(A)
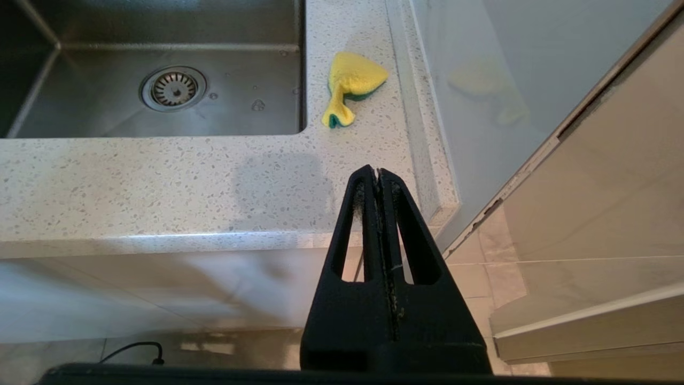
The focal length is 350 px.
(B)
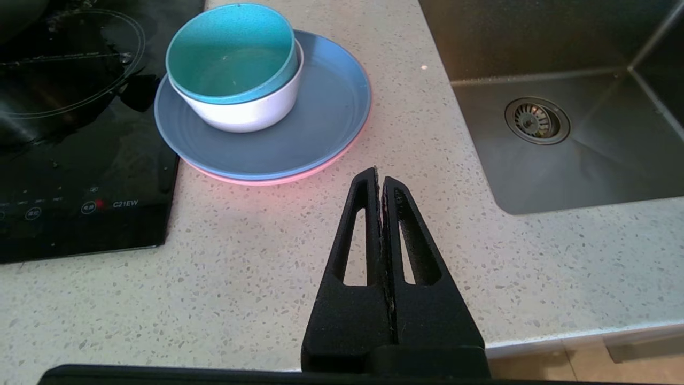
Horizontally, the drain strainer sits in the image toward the right.
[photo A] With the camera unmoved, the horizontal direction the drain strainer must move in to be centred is right.
